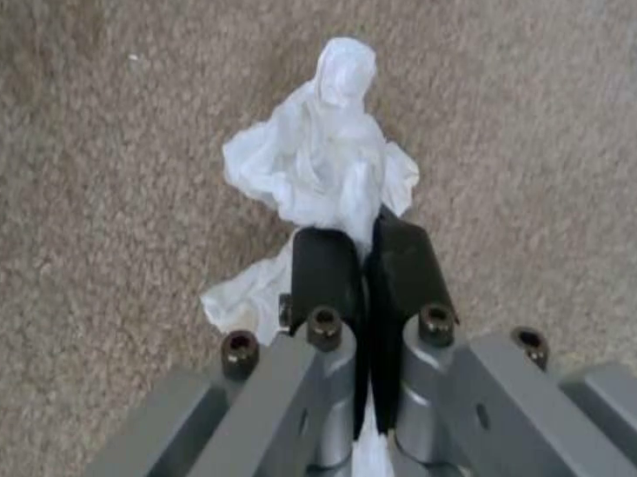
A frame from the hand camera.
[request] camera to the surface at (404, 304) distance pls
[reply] 96 mm
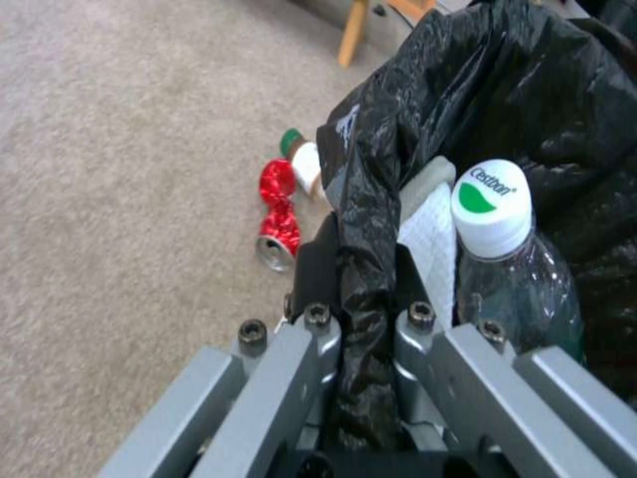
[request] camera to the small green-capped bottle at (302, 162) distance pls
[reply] 499 mm
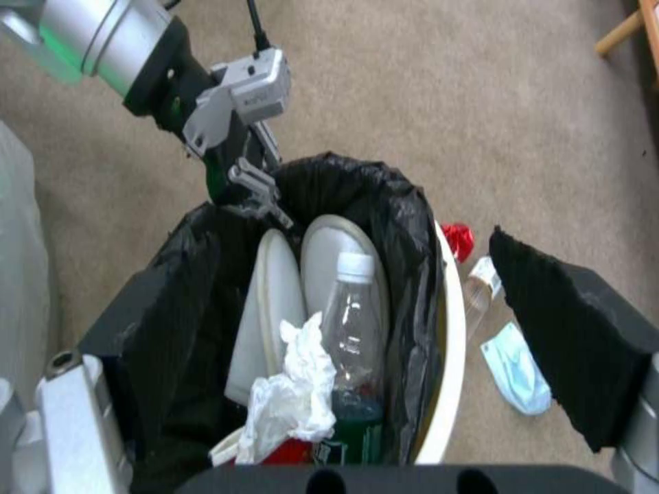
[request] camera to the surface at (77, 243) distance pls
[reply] 470 mm
